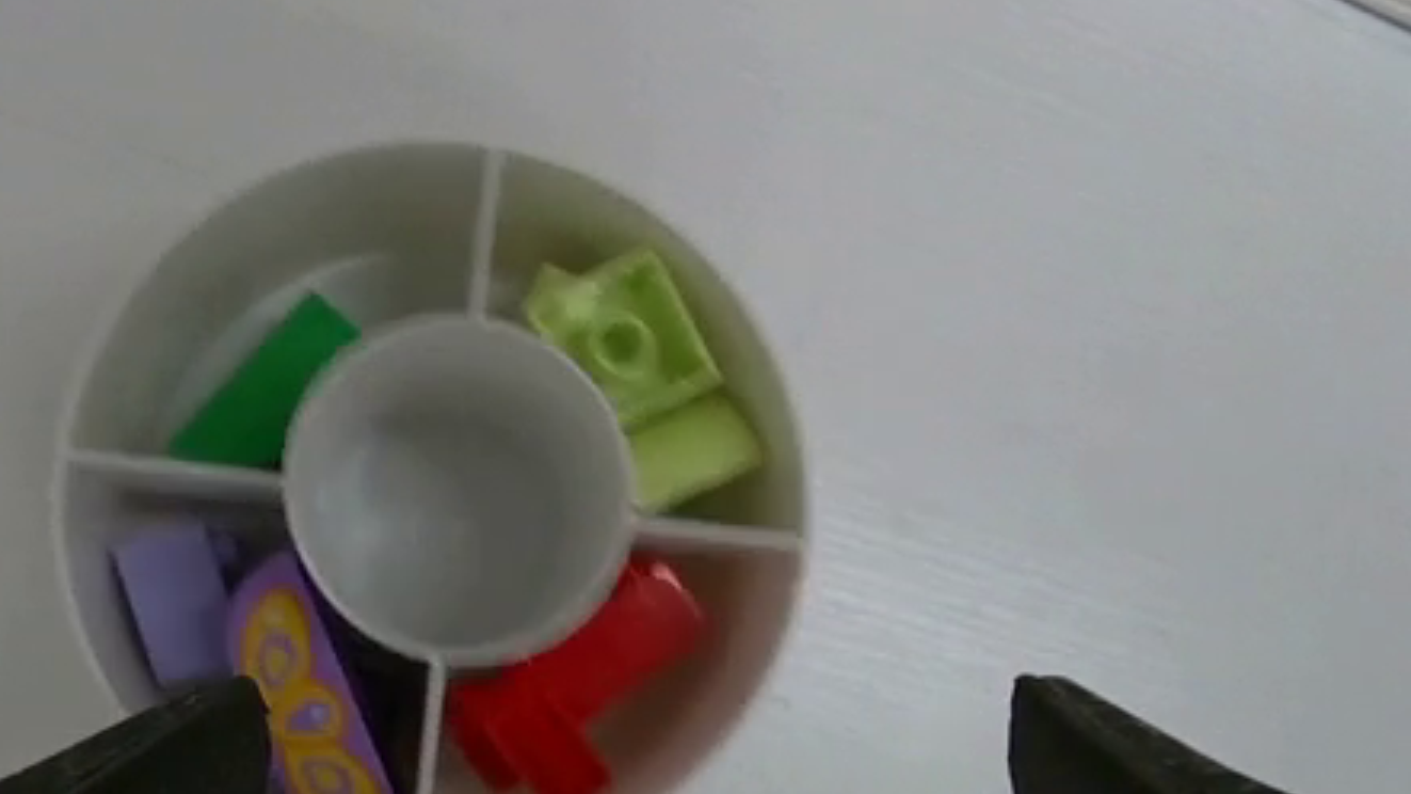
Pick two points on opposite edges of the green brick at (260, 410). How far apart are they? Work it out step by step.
Physical size ≈ 4.0 cm
Endpoints: (215, 462), (342, 318)
Size in the image = √((342 - 215)² + (462 - 318)²) = 192 px
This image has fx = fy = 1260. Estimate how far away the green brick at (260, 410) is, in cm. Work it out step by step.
Distance = focal length × physical size / size in the image = 1260 × 4.0 / 192 = 26.2 cm
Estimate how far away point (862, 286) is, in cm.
37.2
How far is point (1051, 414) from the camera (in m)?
0.384
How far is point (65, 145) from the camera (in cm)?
32.2
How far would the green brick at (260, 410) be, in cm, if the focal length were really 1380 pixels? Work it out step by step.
Distance = focal length × physical size / size in the image = 1380 × 4.0 / 192 = 28.8 cm
